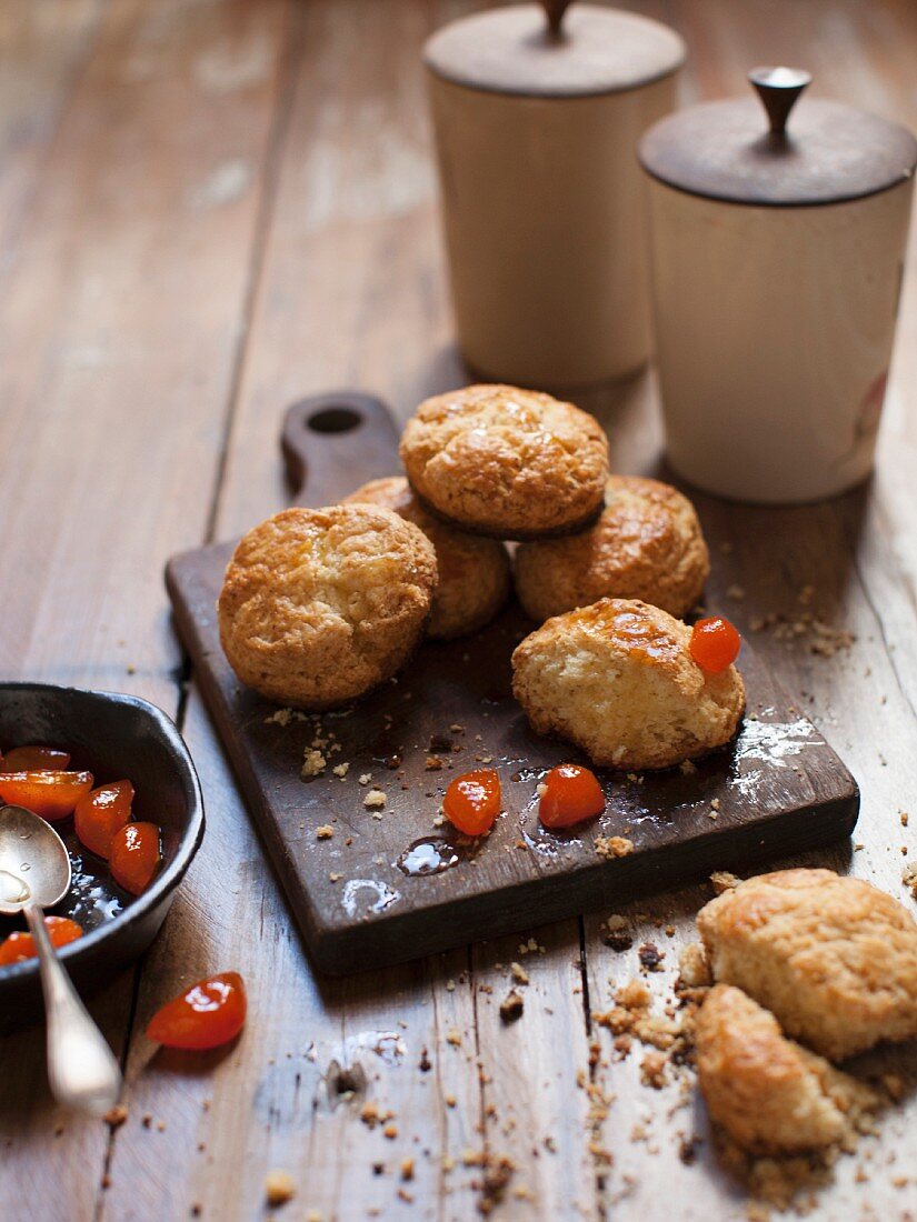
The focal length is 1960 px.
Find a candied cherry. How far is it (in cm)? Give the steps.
Pixel: (202, 1014)
Edge pixels: (150, 1039), (245, 992)
Size in the image = sqrt((245 - 150)^2 + (1039 - 992)^2) = 106 px
Physical size ≈ 2.7 cm
Depth = focal length * physical size / size in the image = 1960 * 2.7 / 106 = 49.9 cm
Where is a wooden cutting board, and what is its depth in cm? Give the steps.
Pixel: (465, 735)
Edge pixels: (196, 668), (827, 843)
Size in the image = sqrt((827 - 196)^2 + (843 - 668)^2) = 655 px
Physical size ≈ 18.5 cm
Depth = focal length * physical size / size in the image = 1960 * 18.5 / 655 = 55.4 cm
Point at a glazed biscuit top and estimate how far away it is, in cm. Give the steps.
Pixel: (506, 459)
Edge pixels: (401, 441), (607, 473)
Size in the image = sqrt((607 - 401)^2 + (473 - 441)^2) = 208 px
Physical size ≈ 6.4 cm
Depth = focal length * physical size / size in the image = 1960 * 6.4 / 208 = 60.3 cm
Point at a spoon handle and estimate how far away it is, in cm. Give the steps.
Pixel: (72, 1034)
Edge pixels: (28, 904), (97, 1114)
Size in the image = sqrt((97 - 28)^2 + (1114 - 904)^2) = 221 px
Physical size ≈ 5.4 cm
Depth = focal length * physical size / size in the image = 1960 * 5.4 / 221 = 47.9 cm
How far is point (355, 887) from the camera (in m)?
0.53
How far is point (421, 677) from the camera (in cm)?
60.5
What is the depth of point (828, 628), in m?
0.65
